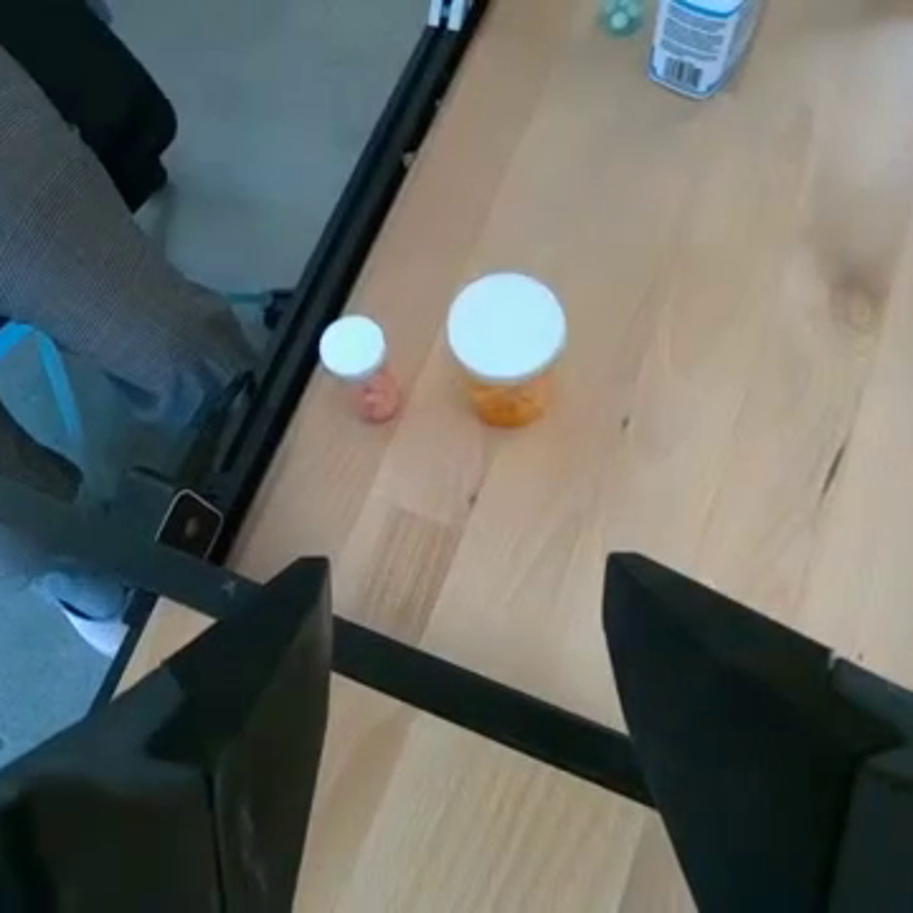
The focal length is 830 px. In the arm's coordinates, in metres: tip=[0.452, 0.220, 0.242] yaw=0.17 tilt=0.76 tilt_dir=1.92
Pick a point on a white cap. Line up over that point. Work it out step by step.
White cap: at (508, 318)
Where the gripper would land: (531, 724)
Gap right in the image ≈ 0.001 m
Gap up in the image ≈ 0.145 m
Image right, in the arm's axes = (cos(yaw), sin(yaw)) = (cos(0.17), sin(0.17)) = (0.986, 0.169)
Image up, in the arm's axes = (-sin(yaw), cos(yaw)) = (-0.169, 0.986)
Move = gap right · image right + gap up · image up = 0.001 · (0.986, 0.169) + 0.145 · (-0.169, 0.986) = (-0.024, 0.143) m
Target = tip + move = (0.452, 0.220) + (-0.024, 0.143) = (0.428, 0.363) m
Distance to move = √((-0.024)² + 0.143²) = 0.145 m
Lined up to begin with (within 0.02 m)? 0.145 ≥ 0.02, so no
